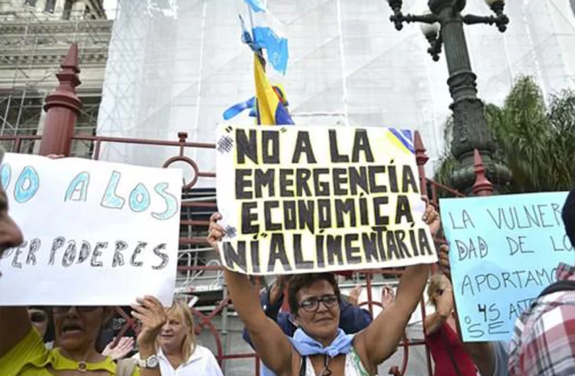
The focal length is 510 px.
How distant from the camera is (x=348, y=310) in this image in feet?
8.20

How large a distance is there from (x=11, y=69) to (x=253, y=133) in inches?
675

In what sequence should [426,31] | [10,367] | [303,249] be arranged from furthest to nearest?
1. [426,31]
2. [303,249]
3. [10,367]

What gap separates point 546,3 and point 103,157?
1173 centimetres

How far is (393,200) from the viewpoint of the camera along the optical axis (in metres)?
2.25

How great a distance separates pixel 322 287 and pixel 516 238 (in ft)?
3.62

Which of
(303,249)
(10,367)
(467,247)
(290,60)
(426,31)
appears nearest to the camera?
(10,367)

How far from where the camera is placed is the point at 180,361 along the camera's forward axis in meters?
2.58

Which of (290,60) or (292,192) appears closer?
(292,192)

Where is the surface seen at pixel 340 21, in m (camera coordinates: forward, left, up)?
(12.59, -1.31, 4.08)

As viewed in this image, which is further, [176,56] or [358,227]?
[176,56]

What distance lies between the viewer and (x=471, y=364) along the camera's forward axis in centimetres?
252

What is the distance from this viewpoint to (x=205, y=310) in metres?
10.7

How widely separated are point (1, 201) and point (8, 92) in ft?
55.8

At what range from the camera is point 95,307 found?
1957mm

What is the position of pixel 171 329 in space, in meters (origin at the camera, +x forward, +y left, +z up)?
(2.61, 0.59, -0.72)

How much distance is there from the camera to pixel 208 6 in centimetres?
1309

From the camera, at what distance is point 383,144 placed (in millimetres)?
2373

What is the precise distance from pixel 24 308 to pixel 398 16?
4560mm

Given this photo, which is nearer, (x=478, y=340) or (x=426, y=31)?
(x=478, y=340)

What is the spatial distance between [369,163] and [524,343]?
111cm

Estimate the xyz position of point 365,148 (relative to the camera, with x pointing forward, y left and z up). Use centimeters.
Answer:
(235, -36, 18)

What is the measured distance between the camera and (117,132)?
13.2 meters
